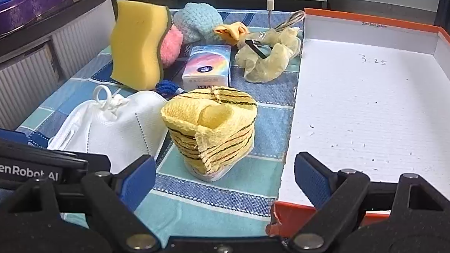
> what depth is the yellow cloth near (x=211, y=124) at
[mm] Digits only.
179
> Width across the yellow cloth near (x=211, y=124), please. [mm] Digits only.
62
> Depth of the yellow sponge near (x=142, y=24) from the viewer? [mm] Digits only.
271
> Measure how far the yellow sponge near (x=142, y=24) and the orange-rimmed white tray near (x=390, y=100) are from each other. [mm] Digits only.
260
